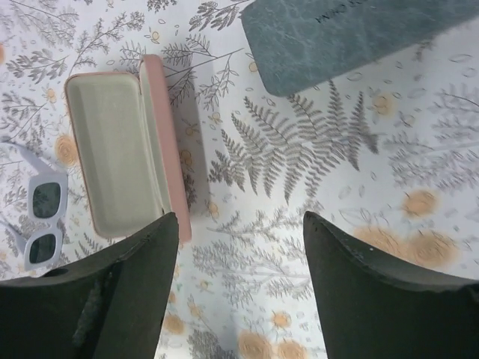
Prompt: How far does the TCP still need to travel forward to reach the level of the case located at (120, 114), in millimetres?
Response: About 174 mm, forward only.

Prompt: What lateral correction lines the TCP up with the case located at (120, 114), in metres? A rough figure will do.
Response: Around 0.13 m left.

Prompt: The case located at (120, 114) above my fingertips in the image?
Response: Yes.

